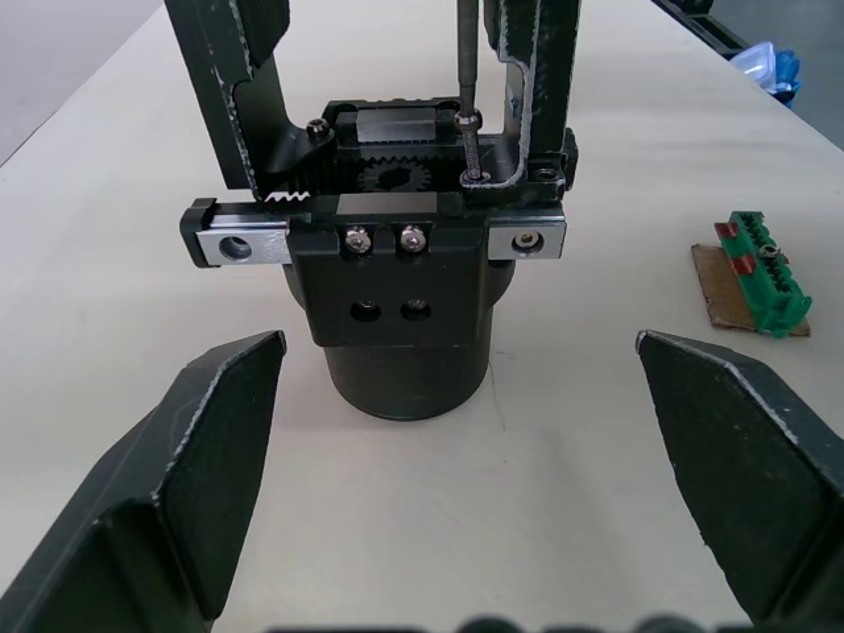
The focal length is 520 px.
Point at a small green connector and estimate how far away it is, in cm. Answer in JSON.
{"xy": [778, 303], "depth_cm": 14.8}
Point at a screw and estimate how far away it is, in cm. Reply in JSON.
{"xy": [414, 243], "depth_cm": 9.2}
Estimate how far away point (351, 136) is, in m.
0.12
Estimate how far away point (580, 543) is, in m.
0.12
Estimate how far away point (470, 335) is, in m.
0.10
